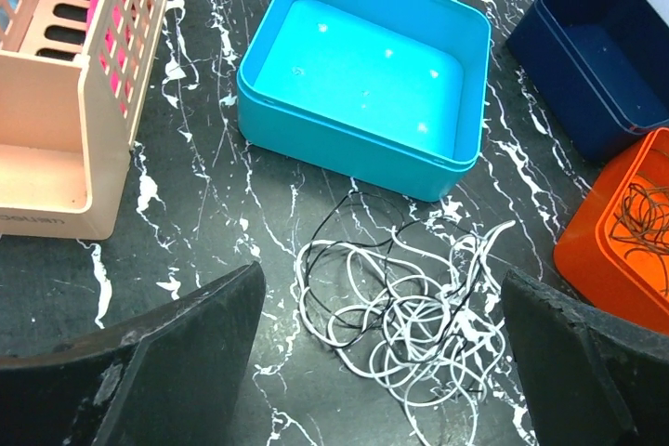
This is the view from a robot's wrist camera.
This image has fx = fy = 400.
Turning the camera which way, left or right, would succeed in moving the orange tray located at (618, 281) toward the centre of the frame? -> right
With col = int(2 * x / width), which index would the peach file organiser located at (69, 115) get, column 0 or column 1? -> column 0
